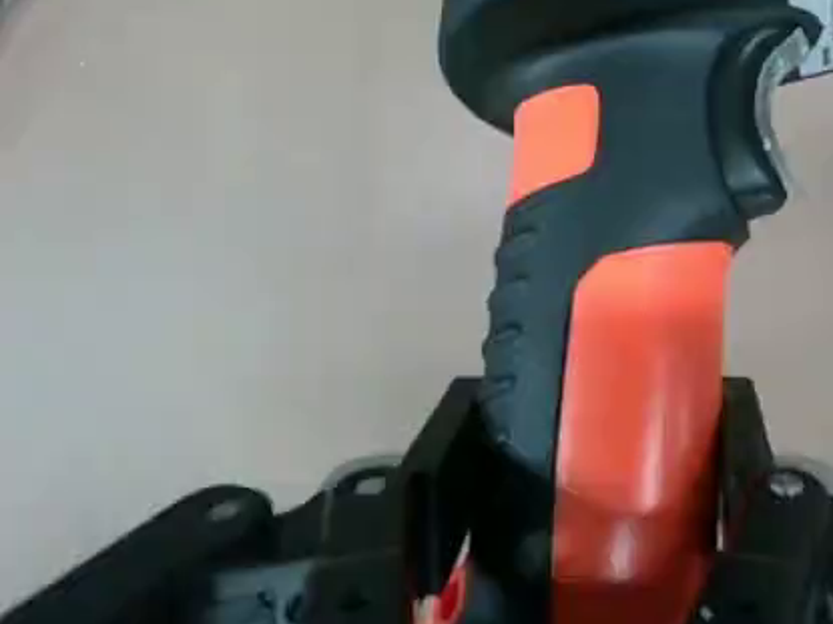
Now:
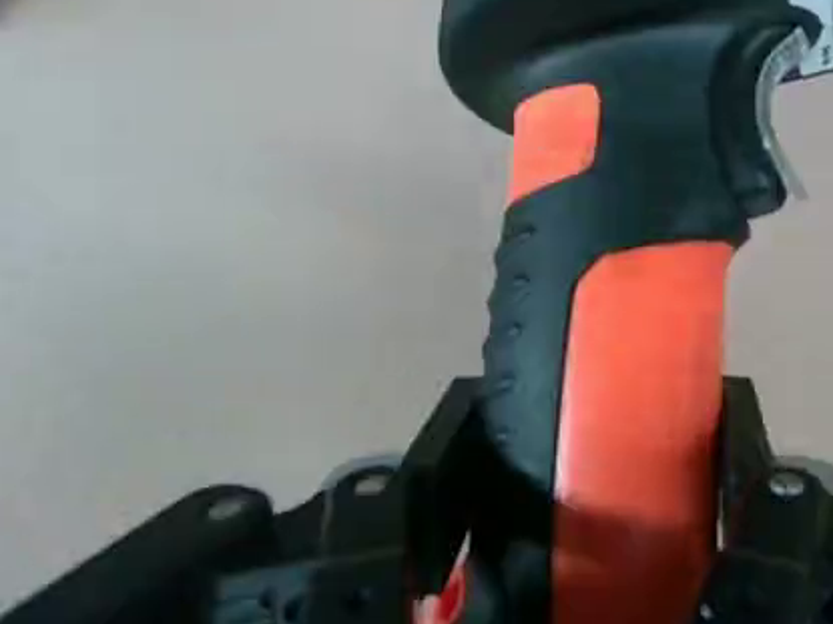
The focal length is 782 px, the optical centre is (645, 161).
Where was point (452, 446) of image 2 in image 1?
on the gripper
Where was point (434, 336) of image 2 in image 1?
[343, 347]
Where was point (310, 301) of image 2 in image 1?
[241, 353]
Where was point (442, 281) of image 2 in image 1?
[340, 297]
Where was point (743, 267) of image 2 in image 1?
hidden
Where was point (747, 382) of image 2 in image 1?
on the gripper
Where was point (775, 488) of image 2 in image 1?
on the gripper
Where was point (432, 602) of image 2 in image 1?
on the gripper
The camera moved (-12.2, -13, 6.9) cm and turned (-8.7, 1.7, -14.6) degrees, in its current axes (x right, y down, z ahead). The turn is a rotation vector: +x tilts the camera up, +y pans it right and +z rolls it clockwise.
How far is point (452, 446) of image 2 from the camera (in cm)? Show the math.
In image 1: it moves with the camera, so can't triangulate
Depth ≈ 12.1 cm
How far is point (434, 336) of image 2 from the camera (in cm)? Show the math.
In image 1: (343, 347)
Lens distortion: small
With the camera's turn undone = (343, 347) rotated by (8.7, -1.7, 14.6) degrees = (299, 144)
Shift in y = 144 - 336 = -192 px
Pixels from centre = 144 - 161 = -17 px
Depth = (focal length × move down - pixels from centre × move ahead) / shift = (782 × (-13) - (-17) × 6.9) / (-192) = (-10166 - (-117.3)) / (-192) = -10048.7 / (-192) = 52.3 cm
